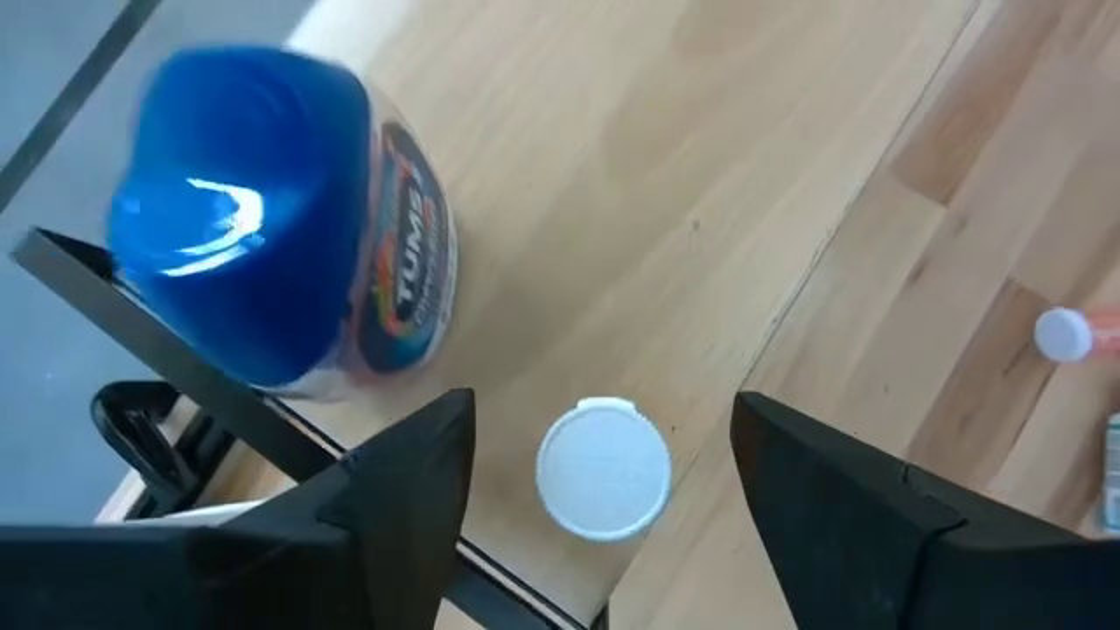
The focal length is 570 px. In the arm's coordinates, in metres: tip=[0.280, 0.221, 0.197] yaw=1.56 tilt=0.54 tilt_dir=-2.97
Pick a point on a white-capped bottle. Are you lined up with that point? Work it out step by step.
White-capped bottle: pixel (604, 468)
Going straight down, the gripper lands at: (616, 418)
Error right in the picture ≈ -0.002 m
Error up in the picture ≈ -0.009 m
Picture right, in the arm's axes = (cos(yaw), sin(yaw)) = (cos(1.56), sin(1.56)) = (0.011, 1.000)
Picture up, in the arm's axes = (-sin(yaw), cos(yaw)) = (-1.000, 0.011)
Move = error right × picture right + error up × picture up = -0.002 × (0.011, 1.000) + (-0.009) × (-1.000, 0.011) = (0.009, -0.002) m
Goal = tip + move = (0.280, 0.221) + (0.009, -0.002) = (0.289, 0.219) m
Distance to move = √(0.009² + (-0.002)²) = 0.009 m
Lined up (within 0.02 m)? 0.009 < 0.02, so yes
